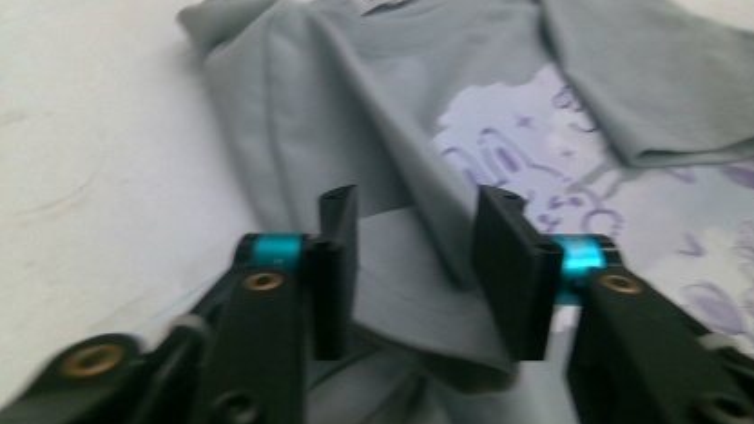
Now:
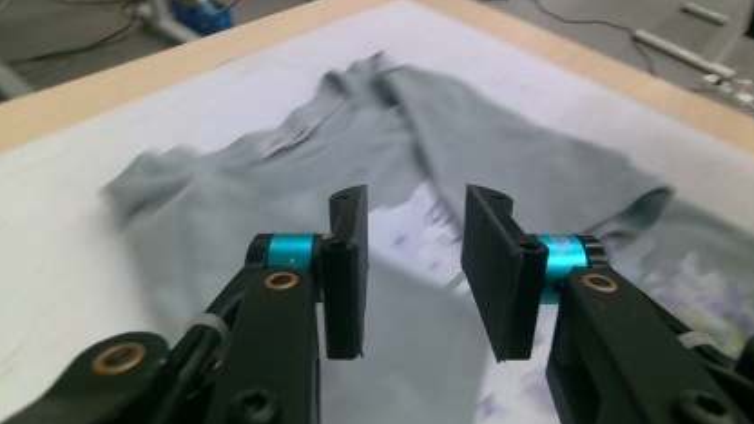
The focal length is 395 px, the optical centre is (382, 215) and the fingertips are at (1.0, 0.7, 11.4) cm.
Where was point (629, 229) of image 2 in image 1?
out of view
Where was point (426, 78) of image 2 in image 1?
out of view
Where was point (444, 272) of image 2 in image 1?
[581, 163]
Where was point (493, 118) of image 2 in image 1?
[637, 0]
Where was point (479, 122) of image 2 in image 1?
[619, 2]
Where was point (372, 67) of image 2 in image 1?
out of view
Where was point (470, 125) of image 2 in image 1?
[607, 4]
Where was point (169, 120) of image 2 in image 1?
out of view
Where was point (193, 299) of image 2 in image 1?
[273, 143]
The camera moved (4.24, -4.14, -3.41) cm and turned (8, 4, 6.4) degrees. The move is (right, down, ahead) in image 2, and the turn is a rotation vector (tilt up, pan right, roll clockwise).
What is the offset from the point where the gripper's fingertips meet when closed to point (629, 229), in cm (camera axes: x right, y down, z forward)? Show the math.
Same point in image 1: out of view, so can't triangulate
Depth by eye ≈ 25.5 cm
Right of the camera ≈ 16.1 cm
Down from the camera ≈ 0.9 cm
Offset = (right, down, depth) - fingertips = (16.1, 0.9, 25.5) - (1.0, 0.7, 11.4) = (15.1, 0.2, 14.1) cm
Between the fingers? no
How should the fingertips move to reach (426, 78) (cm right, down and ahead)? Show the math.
Same point in image 1: out of view, so can't triangulate
Depth by eye ≈ 31.3 cm
Right of the camera = (x - centre x) × depth / focal length = (426 - 382) × 31.3 / 395 = 3.5 cm
Down from the camera = (y - centre y) × depth / focal length = (78 - 215) × 31.3 / 395 = -10.9 cm
Offset = (right, down, depth) - fingertips = (3.5, -10.9, 31.3) - (1.0, 0.7, 11.4) = (2.5, -11.6, 19.9) cm
Between the fingers? no
